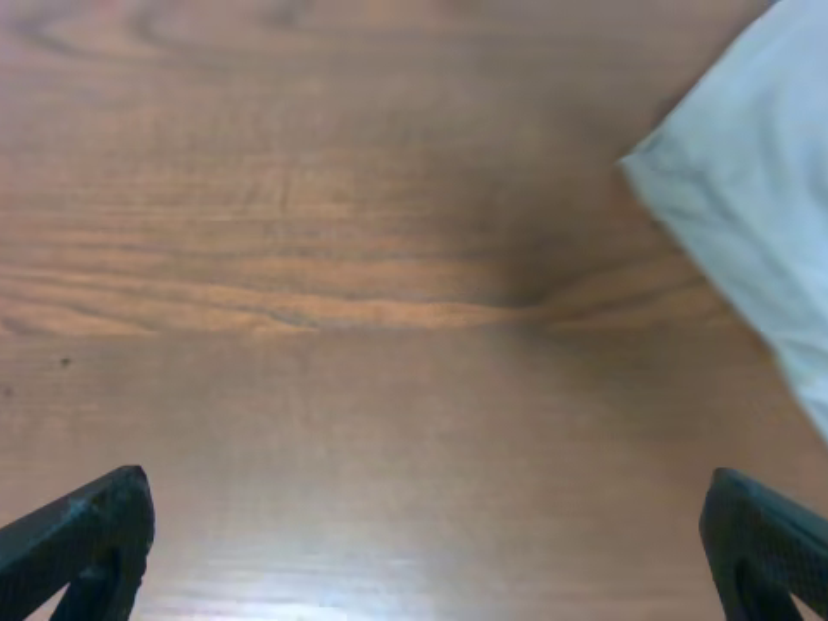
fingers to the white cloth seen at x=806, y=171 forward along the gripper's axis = 28.2 cm.
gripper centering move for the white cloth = 23.8 cm to the right, 0.5 cm up.
